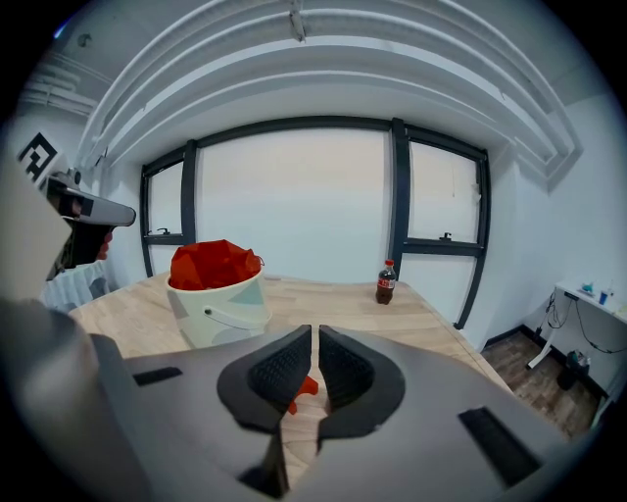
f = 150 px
Determine the distance from the surface at (336, 182) to the surface at (308, 221). Answer in centimeters. Tell me briefly.

Close to 33cm.

How far into the scene is the surface at (336, 182), counting from the camera? Answer in centimeters. Tell me briefly.

About 96cm from the camera.

Please tell me whether the surface at (346, 178) or the surface at (254, 353) is farther from the camera. Answer in a sentence.

That's the surface at (346, 178).

